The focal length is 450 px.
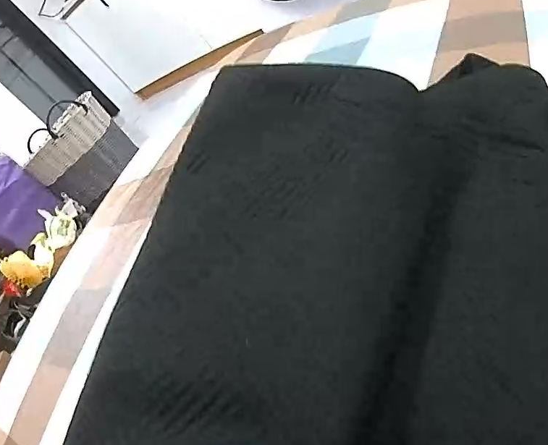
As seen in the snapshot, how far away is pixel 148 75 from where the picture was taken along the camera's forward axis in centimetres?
308.3

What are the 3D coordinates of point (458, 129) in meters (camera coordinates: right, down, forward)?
(0.079, -0.045, 0.183)

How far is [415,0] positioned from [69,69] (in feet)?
10.347

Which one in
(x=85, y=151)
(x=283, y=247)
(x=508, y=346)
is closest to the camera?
(x=508, y=346)

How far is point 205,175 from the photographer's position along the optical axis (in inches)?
6.53

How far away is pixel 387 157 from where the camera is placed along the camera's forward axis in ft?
0.528

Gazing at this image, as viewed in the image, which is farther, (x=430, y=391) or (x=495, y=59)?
(x=495, y=59)

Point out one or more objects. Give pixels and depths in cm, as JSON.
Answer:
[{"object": "garment", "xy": [497, 299], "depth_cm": 12.6}]

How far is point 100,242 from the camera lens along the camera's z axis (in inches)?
13.46

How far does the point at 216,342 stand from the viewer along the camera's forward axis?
0.406 feet

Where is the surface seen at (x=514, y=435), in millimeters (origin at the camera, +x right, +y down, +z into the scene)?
(66, 54, 97)

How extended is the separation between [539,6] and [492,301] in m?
0.303

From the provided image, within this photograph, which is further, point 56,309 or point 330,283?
point 56,309

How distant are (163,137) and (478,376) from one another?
0.380m

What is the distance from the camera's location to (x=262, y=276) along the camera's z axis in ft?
0.447

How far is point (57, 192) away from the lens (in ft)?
5.698

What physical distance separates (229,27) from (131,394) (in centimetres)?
273.7

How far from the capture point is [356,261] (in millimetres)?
134
